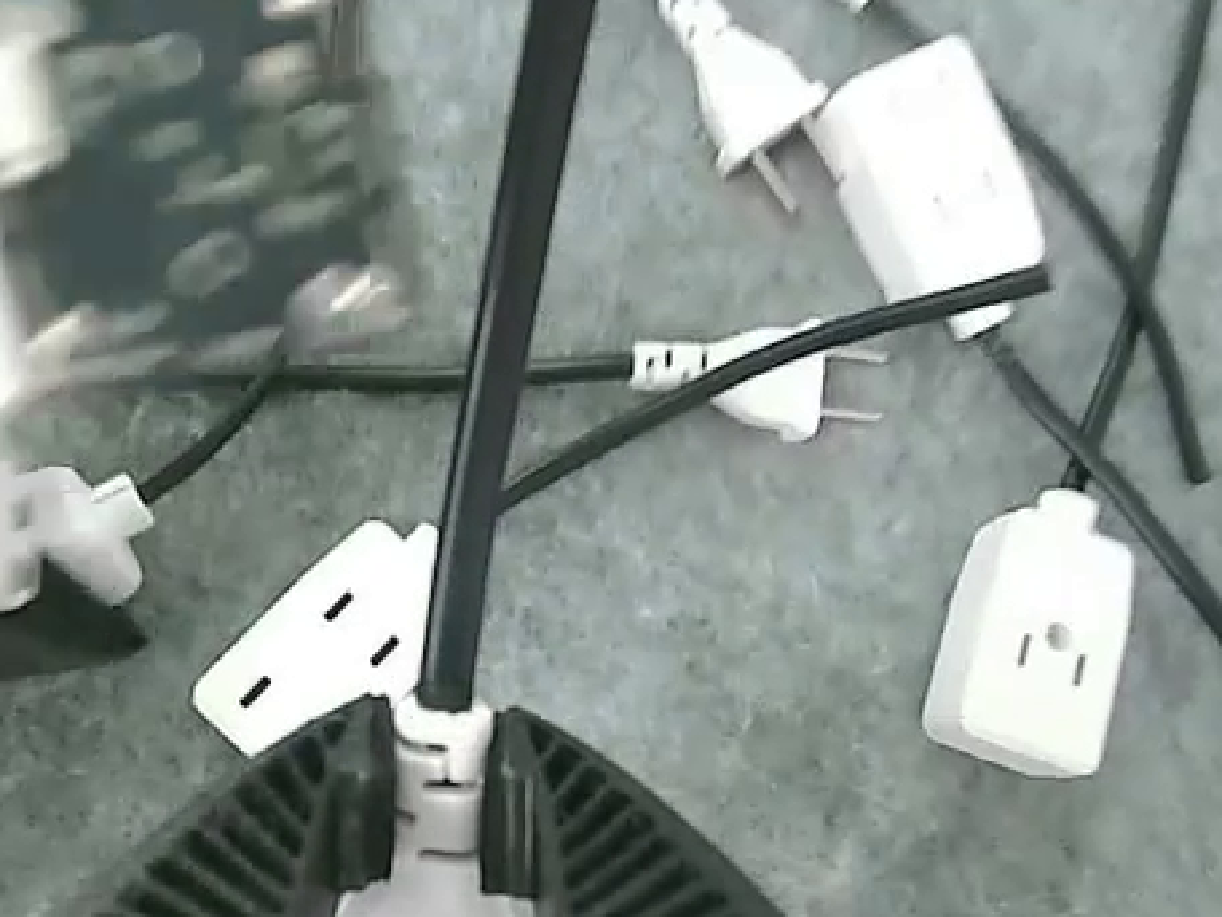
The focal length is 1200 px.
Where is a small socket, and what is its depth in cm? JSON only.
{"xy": [1033, 631], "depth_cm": 23.9}
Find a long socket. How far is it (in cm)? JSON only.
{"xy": [928, 172], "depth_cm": 24.1}
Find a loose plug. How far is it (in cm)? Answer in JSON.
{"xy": [767, 387], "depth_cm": 24.5}
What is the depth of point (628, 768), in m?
0.250
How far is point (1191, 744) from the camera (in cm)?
26.4
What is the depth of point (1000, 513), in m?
0.262
